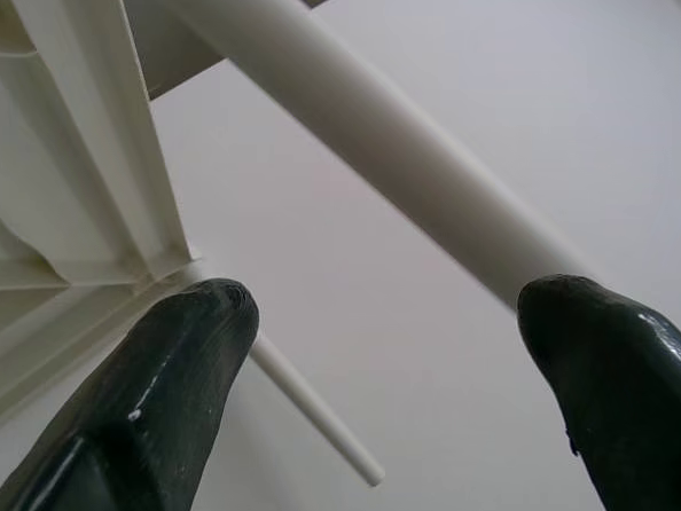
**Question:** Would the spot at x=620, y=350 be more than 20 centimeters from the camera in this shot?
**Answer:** Nope.

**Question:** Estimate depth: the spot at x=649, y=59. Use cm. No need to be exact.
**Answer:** About 84 centimeters.

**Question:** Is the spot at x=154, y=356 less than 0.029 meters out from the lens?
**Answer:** Nope.

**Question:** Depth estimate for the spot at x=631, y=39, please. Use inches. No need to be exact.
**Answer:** About 33 inches from the camera.

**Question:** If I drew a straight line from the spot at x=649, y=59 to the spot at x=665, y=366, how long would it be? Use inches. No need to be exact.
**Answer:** approx 40 inches

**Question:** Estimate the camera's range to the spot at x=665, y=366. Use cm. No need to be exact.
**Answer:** I'd estimate 6 centimeters.

